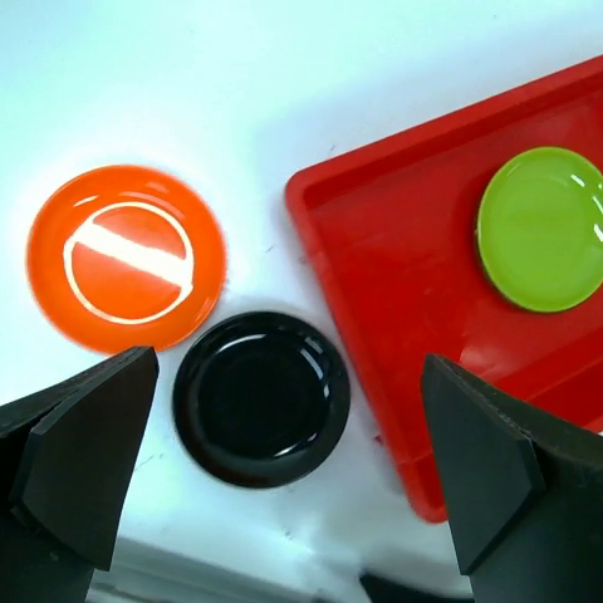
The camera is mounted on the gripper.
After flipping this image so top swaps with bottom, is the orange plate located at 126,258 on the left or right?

left

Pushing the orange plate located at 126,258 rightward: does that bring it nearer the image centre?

yes

